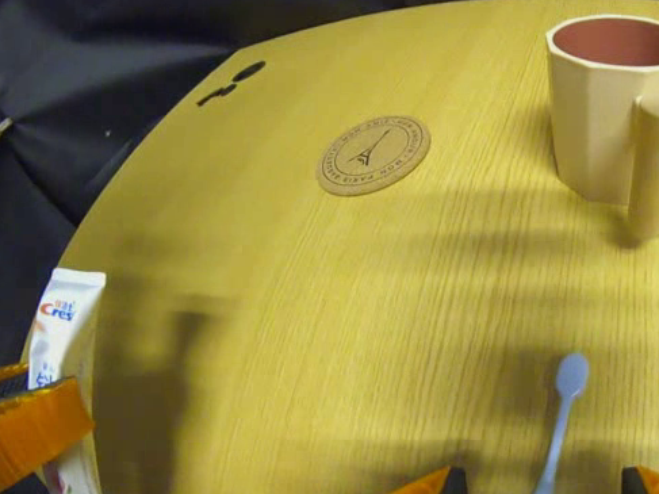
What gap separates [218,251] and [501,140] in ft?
0.787

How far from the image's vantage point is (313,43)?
0.588 metres

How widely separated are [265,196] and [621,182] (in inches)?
10.76

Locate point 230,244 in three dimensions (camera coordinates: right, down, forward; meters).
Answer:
(-0.083, -0.004, 0.354)

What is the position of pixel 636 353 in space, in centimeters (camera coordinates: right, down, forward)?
(13.3, 5.4, 15.1)

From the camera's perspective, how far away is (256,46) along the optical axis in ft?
2.379

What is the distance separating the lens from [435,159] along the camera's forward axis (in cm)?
29.8

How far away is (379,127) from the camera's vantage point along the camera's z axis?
354 mm

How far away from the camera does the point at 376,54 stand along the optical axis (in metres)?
0.464

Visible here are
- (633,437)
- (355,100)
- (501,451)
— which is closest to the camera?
(633,437)

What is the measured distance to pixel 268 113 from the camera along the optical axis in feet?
1.574

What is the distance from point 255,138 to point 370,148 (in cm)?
16.5

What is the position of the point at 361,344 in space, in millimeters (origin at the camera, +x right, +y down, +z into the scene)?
(16, 59, 233)

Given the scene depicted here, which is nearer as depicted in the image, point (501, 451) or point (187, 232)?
point (501, 451)

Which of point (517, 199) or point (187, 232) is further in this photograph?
point (187, 232)

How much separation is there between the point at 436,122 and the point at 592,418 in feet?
0.879

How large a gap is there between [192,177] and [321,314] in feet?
0.963

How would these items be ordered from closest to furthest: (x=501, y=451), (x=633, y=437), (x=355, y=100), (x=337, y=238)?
(x=633, y=437)
(x=501, y=451)
(x=337, y=238)
(x=355, y=100)

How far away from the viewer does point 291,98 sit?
1.564ft

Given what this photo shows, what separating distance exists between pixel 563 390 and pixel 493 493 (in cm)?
6.2

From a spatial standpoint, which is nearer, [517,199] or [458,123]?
[517,199]

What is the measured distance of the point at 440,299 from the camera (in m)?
0.224

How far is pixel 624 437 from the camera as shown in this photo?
13.3 cm
